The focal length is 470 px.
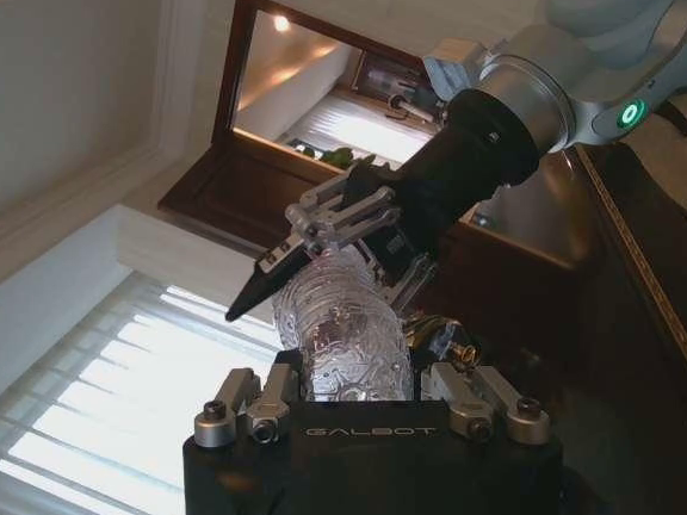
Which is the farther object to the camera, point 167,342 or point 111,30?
point 167,342

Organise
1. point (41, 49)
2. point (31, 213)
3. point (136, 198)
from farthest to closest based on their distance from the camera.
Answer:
1. point (136, 198)
2. point (31, 213)
3. point (41, 49)

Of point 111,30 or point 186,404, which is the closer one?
point 111,30

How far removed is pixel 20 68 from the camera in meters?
1.767

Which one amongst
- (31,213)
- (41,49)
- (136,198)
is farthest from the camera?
(136,198)

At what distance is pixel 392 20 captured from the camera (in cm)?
224.3

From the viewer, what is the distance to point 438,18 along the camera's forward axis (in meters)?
2.191

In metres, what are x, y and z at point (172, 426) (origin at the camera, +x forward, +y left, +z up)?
(2.503, 0.923, -0.909)

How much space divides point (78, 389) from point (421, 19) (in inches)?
103.06

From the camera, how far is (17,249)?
6.629 ft

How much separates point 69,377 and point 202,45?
1.975 metres

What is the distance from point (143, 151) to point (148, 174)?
0.199 meters

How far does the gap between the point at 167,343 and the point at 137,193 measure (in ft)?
3.086

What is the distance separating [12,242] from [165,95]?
1.191 meters

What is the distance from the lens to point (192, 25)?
245.3 centimetres

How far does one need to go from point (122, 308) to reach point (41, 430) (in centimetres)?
87.5

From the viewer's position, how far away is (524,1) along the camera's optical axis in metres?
2.069

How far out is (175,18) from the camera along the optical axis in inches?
96.12

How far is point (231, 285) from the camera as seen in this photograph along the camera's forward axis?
8.585ft

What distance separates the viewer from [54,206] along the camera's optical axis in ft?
7.420

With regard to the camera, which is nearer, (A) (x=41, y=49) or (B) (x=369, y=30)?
(A) (x=41, y=49)

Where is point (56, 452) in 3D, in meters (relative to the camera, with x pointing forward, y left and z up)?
(2.275, 1.419, -0.966)

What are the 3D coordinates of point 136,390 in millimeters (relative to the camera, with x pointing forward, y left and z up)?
(2604, 1164, -747)
